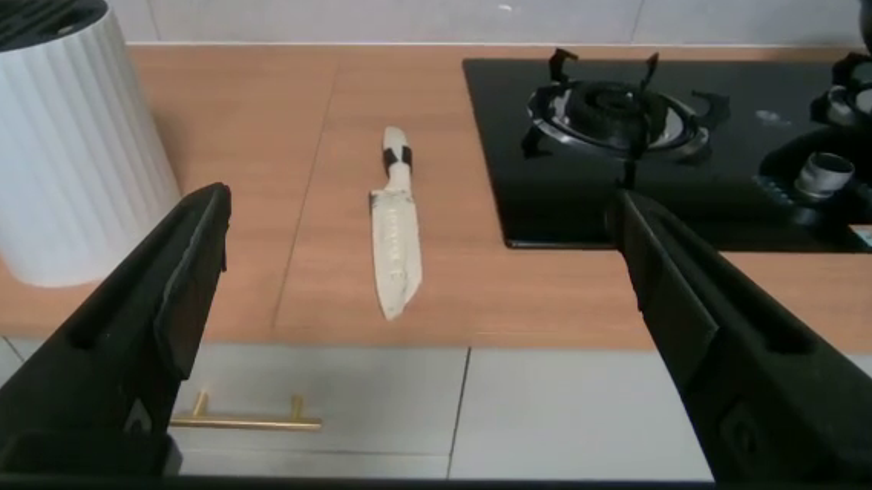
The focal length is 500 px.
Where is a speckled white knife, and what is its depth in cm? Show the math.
Position in the image: (396, 239)
Edge pixels: (372, 224), (418, 220)
Size in pixels = sqrt((418 - 372)**2 + (224 - 220)**2) = 46 px
Physical size ~ 4.2 cm
Distance = focal length * physical size / size in pixels = 500 * 4.2 / 46 = 45.7 cm
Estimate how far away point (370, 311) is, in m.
0.389
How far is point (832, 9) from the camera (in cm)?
79.2
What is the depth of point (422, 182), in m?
0.520
